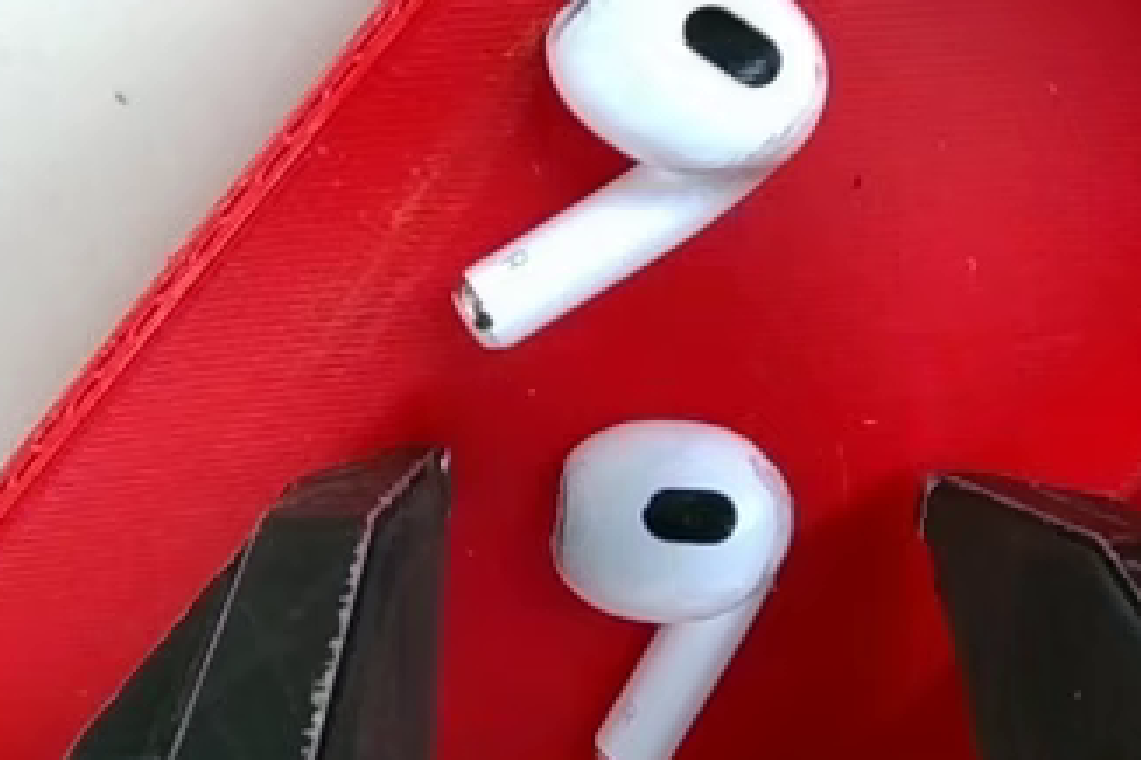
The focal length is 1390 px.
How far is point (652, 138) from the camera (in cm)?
8.7
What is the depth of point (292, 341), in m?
0.10
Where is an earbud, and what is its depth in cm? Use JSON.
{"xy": [670, 506], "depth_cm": 9.4}
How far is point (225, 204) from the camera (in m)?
0.10
